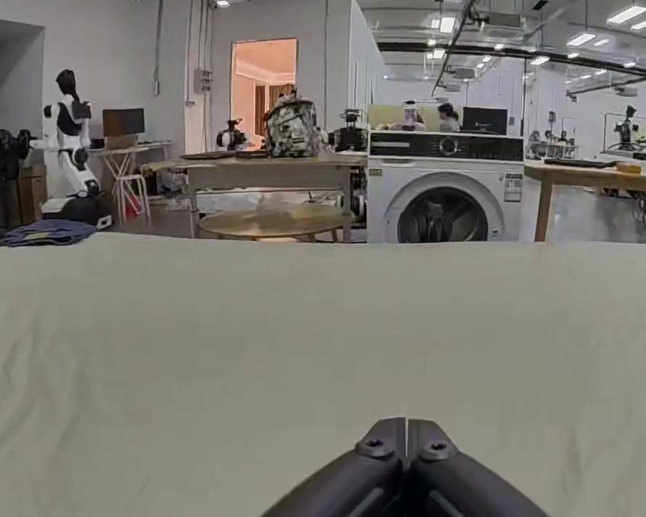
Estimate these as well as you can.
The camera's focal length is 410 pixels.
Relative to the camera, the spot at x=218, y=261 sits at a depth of 3.0 feet.
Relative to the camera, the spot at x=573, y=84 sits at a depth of 20.8 feet.
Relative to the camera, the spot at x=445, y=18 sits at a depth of 23.0 feet.
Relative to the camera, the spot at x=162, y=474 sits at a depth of 1.1 feet.
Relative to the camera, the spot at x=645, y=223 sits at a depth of 11.5 feet.
